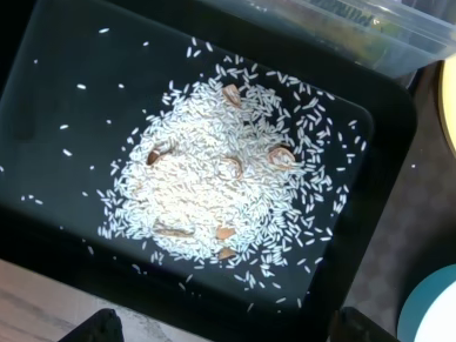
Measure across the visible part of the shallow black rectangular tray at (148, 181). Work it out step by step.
Actual size ≈ 18.8 cm
Opposite edges: (103, 298), (215, 10)
Size in the image = sqrt((215 - 103)^2 + (298 - 10)^2) = 309 px
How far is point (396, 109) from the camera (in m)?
0.238
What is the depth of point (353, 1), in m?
0.161
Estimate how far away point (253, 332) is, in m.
0.261
